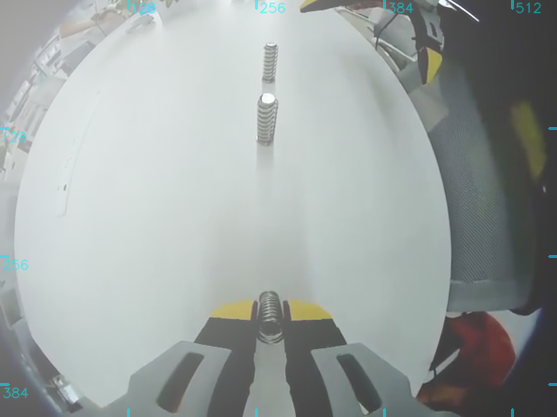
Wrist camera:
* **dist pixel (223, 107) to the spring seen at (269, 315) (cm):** 20.1
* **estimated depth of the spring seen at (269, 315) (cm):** 9.6
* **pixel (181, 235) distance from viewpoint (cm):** 15.0
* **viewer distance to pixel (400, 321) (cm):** 14.8
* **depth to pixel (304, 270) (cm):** 15.3
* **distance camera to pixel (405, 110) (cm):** 19.8
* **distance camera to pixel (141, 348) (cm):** 12.5
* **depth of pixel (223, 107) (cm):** 17.4
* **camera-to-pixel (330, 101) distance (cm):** 18.5
